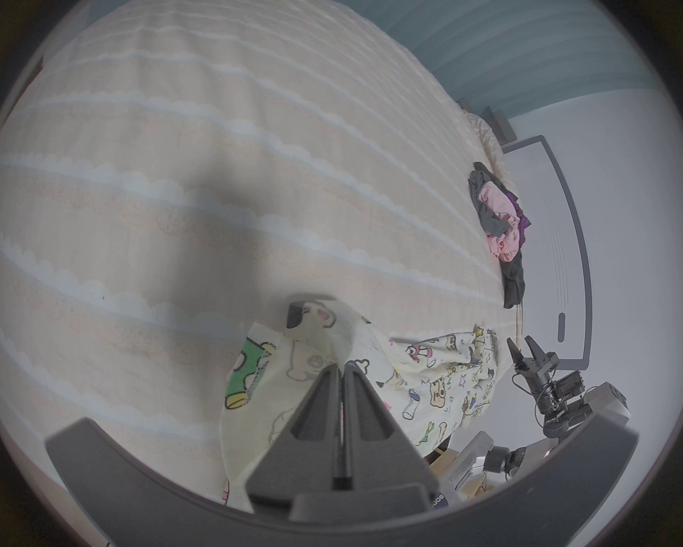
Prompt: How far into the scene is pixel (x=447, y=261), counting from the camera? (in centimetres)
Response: Looks like 27.9 cm.

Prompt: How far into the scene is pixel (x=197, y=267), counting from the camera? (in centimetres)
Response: Looks like 10.0 cm.

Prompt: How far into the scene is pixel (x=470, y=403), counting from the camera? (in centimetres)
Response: Looks like 27.1 cm.

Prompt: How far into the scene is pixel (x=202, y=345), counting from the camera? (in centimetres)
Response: Looks like 9.6 cm.

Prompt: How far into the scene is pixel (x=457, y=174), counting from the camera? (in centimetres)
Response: Looks like 38.0 cm.

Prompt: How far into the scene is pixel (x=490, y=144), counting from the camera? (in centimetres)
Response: Looks like 71.4 cm.

